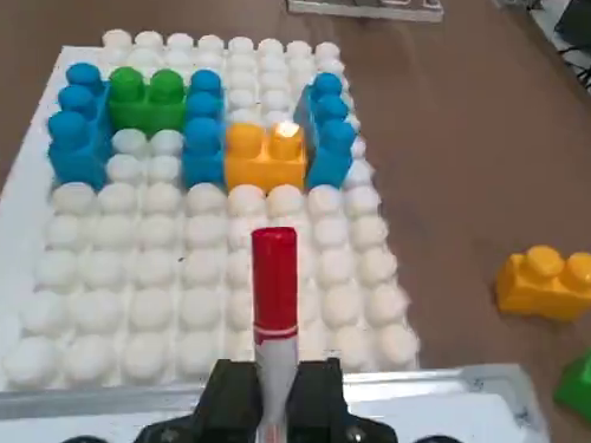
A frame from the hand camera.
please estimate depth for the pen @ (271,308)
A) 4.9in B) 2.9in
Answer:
A
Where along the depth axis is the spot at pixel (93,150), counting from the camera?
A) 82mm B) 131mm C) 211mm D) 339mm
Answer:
D
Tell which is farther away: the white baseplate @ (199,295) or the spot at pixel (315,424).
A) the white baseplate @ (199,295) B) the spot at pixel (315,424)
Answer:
A
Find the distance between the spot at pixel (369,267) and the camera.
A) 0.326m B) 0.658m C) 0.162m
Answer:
A
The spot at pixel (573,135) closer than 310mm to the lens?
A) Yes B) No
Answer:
B
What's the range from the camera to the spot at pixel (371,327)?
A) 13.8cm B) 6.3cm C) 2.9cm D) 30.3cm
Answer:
D
